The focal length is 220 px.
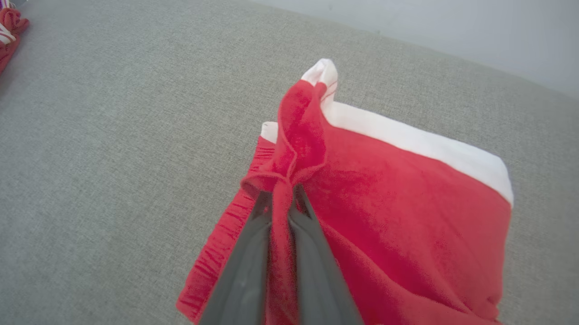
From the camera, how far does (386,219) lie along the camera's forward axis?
137 mm

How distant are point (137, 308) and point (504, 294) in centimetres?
23.0

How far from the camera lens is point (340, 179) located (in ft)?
0.482

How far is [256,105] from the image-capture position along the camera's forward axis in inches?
7.29

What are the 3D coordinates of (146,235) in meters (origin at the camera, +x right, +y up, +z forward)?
(-0.102, -0.039, 0.154)

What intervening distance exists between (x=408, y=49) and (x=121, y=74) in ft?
0.919

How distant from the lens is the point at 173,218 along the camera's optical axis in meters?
0.156

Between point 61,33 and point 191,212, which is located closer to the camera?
point 191,212

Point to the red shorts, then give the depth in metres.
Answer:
[406,203], 0.144 metres

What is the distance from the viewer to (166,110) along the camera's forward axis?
0.621ft

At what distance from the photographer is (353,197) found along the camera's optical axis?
0.466 ft

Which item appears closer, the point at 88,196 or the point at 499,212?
the point at 499,212

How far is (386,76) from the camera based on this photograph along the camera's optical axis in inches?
7.63

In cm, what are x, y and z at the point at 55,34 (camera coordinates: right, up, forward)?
(-29.4, 18.1, 25.4)

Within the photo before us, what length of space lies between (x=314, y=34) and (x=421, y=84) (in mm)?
115

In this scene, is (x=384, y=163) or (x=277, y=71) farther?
(x=277, y=71)

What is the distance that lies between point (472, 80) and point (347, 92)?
0.376ft

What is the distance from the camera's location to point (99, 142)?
18.3 cm
